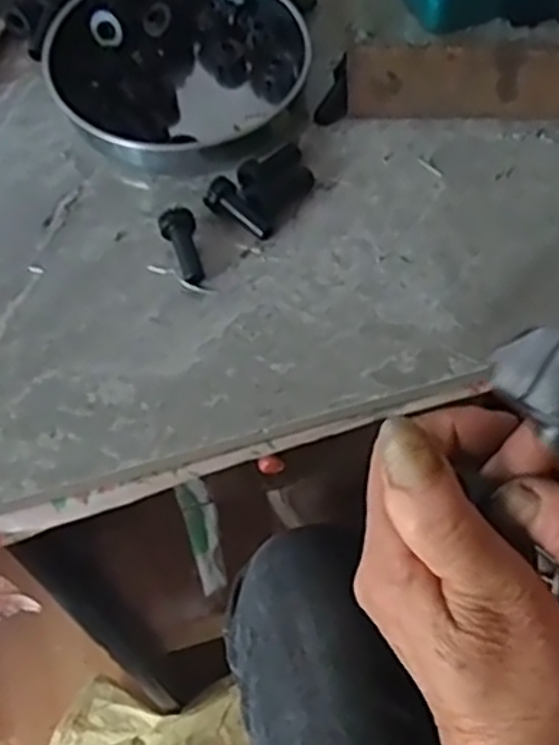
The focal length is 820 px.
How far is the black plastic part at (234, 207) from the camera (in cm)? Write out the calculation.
Edge pixels: (209, 185), (270, 236)
True size ≈ 4.0 cm
Apparent size = √((270 − 209)² + (236 − 185)²) = 80 px
Depth = focal length × true size / apparent size = 820 × 4.0 / 80 = 41.0 cm
